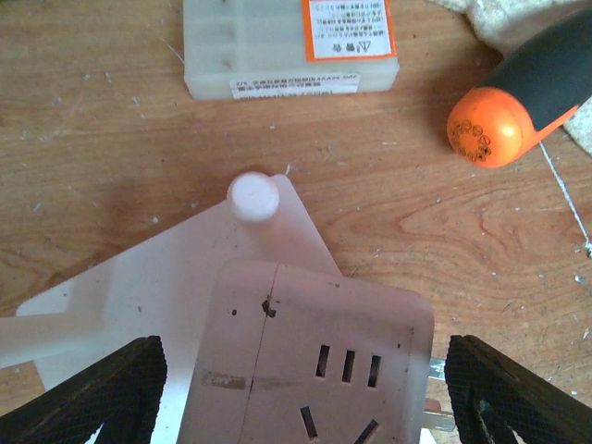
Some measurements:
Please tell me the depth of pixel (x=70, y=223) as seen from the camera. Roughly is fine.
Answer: Approx. 16cm
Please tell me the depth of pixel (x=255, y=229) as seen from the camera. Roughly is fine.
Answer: Approx. 15cm
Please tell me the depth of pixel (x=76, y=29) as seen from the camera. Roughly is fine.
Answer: Approx. 18cm
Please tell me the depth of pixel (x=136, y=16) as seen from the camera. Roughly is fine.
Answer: Approx. 18cm
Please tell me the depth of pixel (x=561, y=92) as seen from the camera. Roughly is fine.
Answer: Approx. 14cm
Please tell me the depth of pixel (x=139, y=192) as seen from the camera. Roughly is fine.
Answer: Approx. 16cm
